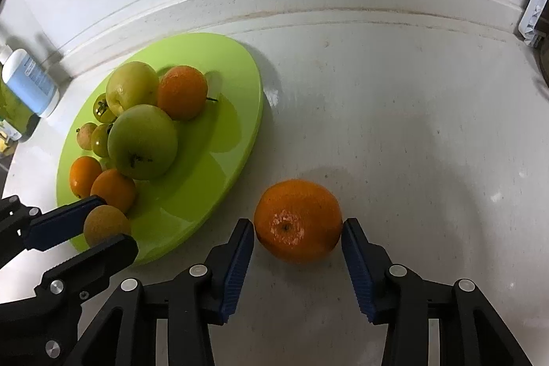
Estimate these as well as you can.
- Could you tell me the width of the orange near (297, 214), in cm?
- About 4.1 centimetres, judging by the image.
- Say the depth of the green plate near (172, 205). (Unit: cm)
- It's about 13.4 centimetres away.
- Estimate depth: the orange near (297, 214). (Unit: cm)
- Around 10.3 centimetres.
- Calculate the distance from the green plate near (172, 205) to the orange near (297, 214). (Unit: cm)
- Looks like 8.3 centimetres.
